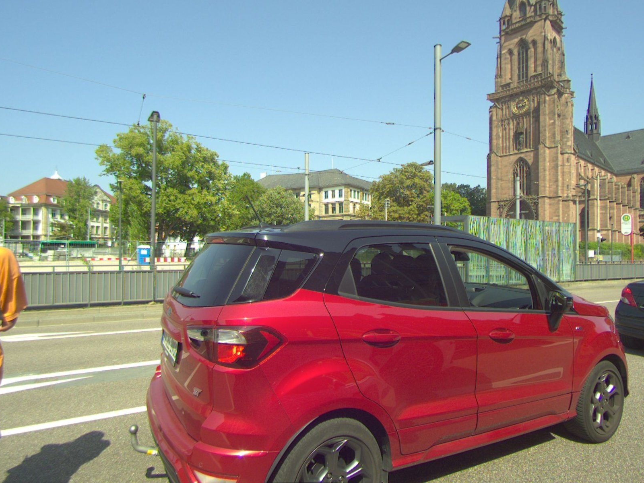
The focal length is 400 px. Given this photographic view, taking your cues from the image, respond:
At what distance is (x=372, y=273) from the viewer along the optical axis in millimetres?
3510

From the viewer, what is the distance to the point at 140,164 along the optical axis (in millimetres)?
60915

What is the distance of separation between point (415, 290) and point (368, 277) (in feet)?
2.00

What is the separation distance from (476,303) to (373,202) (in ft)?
254

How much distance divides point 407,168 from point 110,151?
52.9 meters

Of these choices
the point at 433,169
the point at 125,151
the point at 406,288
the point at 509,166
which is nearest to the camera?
the point at 406,288

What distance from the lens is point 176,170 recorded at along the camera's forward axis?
59.6 meters

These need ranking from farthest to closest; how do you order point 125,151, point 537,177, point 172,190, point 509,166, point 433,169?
point 509,166, point 537,177, point 125,151, point 172,190, point 433,169

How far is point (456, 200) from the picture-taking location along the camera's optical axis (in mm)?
74277

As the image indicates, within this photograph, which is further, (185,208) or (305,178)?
(185,208)

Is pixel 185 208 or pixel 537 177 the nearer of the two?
pixel 185 208

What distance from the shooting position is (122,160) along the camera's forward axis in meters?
56.8

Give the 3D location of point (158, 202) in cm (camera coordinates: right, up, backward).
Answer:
(-2350, 537, -5637)

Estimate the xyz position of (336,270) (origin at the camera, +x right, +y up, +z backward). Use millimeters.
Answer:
(76, -148, -2125)

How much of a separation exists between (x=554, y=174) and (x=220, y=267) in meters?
85.7

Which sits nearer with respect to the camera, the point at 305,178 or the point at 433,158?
the point at 433,158

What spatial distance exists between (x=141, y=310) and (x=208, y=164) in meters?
56.6

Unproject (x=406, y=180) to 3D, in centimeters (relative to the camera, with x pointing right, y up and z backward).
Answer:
(1632, 1127, -7721)

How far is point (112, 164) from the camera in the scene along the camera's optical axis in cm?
5520

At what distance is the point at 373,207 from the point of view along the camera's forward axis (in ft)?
256

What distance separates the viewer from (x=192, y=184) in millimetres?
62112

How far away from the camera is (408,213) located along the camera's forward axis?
76274 mm

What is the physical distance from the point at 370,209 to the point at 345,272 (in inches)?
3060
